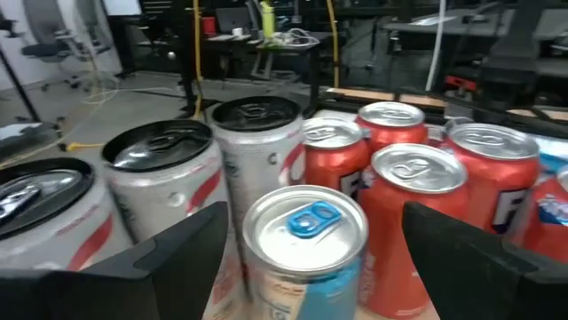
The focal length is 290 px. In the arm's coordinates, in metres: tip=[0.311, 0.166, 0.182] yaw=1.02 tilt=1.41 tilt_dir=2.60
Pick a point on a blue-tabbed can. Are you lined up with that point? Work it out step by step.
Blue-tabbed can: pixel (304, 244)
Going straight down, the gripper lands at: (312, 253)
Offset right in the picture ≈ -0.003 m
Offset up in the picture ≈ 0.004 m
Picture right, in the arm's axes = (cos(yaw), sin(yaw)) = (cos(1.02), sin(1.02)) = (0.523, 0.852)
Picture up, in the arm's axes = (-sin(yaw), cos(yaw)) = (-0.852, 0.523)
Move = offset right × picture right + offset up × picture up = -0.003 × (0.523, 0.852) + 0.004 × (-0.852, 0.523) = (-0.005, 0.000) m
New position = tip + move = (0.311, 0.166) + (-0.005, 0.000) = (0.306, 0.166) m
Distance to move = √((-0.005)² + 0.000²) = 0.005 m
Lined up (within 0.02 m)? 0.005 < 0.02, so yes
